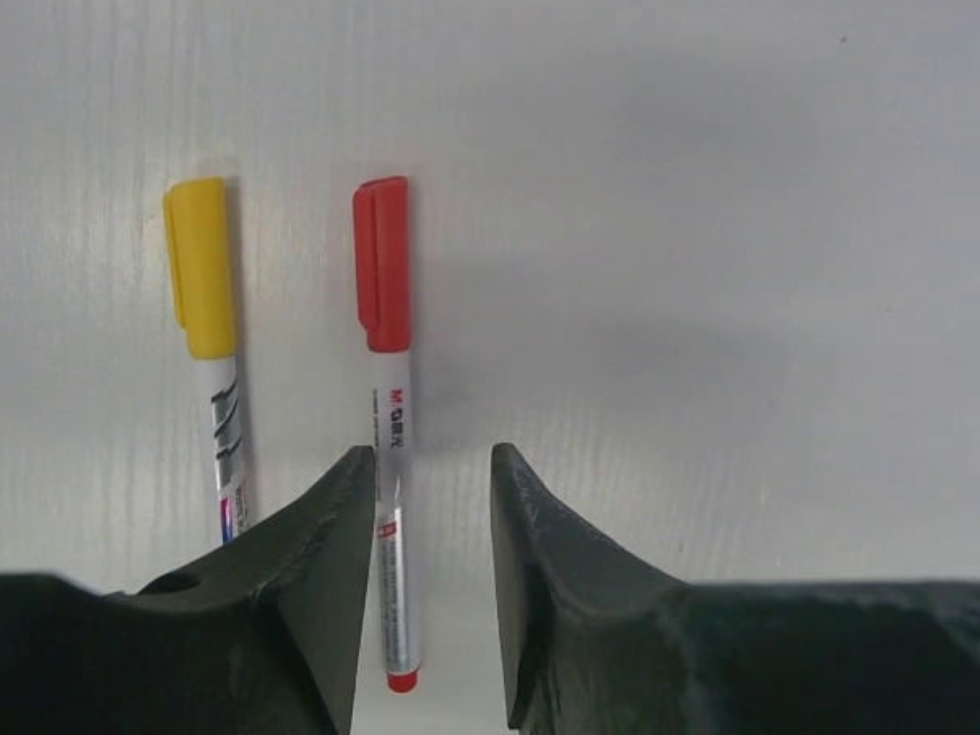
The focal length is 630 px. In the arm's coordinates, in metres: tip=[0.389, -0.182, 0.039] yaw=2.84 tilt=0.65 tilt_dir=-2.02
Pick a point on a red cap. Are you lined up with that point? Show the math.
Red cap: pixel (379, 205)
Where the gripper would land, going straight down: (427, 429)
Error right in the picture ≈ -0.012 m
Error up in the picture ≈ 0.058 m
Picture right, in the arm's axes = (cos(yaw), sin(yaw)) = (cos(2.84), sin(2.84)) = (-0.955, 0.297)
Picture up, in the arm's axes = (-sin(yaw), cos(yaw)) = (-0.297, -0.955)
Move = error right × picture right + error up × picture up = -0.012 × (-0.955, 0.297) + 0.058 × (-0.297, -0.955) = (-0.006, -0.059) m
New position = tip + move = (0.389, -0.182) + (-0.006, -0.059) = (0.383, -0.241) m
Length of the move = √((-0.006)² + (-0.059)²) = 0.059 m
Lined up (within 0.02 m)? 0.059 ≥ 0.02, so no
